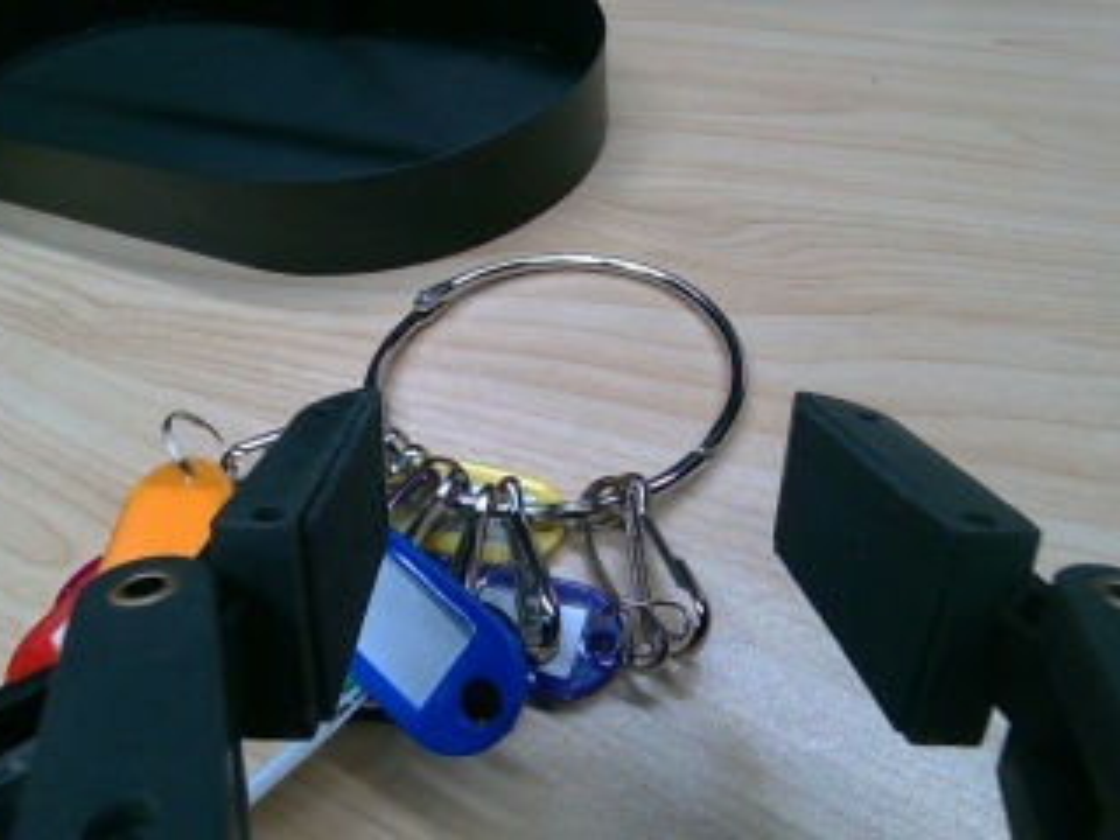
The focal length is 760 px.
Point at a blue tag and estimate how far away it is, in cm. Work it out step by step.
Location: (435, 663)
Edges: (383, 709), (475, 599)
Span in the image = √((475 − 383)² + (709 − 599)²) = 143 px
Physical span ≈ 2.1 cm
Distance from the camera = focal length × physical span ÷ span in the image = 760 × 2.1 ÷ 143 = 11.2 cm
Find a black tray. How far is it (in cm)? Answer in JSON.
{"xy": [313, 138], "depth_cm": 26.8}
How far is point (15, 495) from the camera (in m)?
0.17
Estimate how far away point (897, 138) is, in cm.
23.4
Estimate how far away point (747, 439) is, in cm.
16.3
